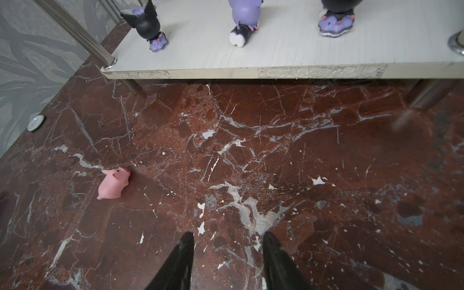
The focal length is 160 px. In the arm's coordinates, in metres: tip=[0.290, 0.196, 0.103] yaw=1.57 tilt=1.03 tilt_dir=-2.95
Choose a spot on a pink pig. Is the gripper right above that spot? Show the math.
Pink pig: pixel (115, 181)
Going straight down, the gripper lands at: (253, 244)
Gap right in the picture ≈ -0.190 m
Gap up in the picture ≈ 0.072 m
Picture right, in the arm's axes = (cos(yaw), sin(yaw)) = (cos(1.57), sin(1.57)) = (0.001, 1.000)
Picture up, in the arm's axes = (-sin(yaw), cos(yaw)) = (-1.000, 0.001)
Move = gap right · picture right + gap up · picture up = -0.190 · (0.001, 1.000) + 0.072 · (-1.000, 0.001) = (-0.072, -0.190) m
New position = tip + move = (0.290, 0.196) + (-0.072, -0.190) = (0.218, 0.006) m
Length of the move = √((-0.072)² + (-0.190)²) = 0.203 m
Lined up (within 0.02 m)? 0.203 ≥ 0.02, so no
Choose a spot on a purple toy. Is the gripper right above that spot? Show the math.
Purple toy: pixel (245, 18)
Going straight down, the gripper lands at: (253, 244)
Gap right in the picture ≈ 0.023 m (measured parallel to the ground, though from here the point appears left of the landing spot)
Gap up in the picture ≈ 0.221 m
Picture right, in the arm's axes = (cos(yaw), sin(yaw)) = (cos(1.57), sin(1.57)) = (0.001, 1.000)
Picture up, in the arm's axes = (-sin(yaw), cos(yaw)) = (-1.000, 0.001)
Move = gap right · picture right + gap up · picture up = 0.023 · (0.001, 1.000) + 0.221 · (-1.000, 0.001) = (-0.221, 0.023) m
New position = tip + move = (0.290, 0.196) + (-0.221, 0.023) = (0.069, 0.219) m
Length of the move = √((-0.221)² + 0.023²) = 0.222 m
Lined up (within 0.02 m)? 0.222 ≥ 0.02, so no
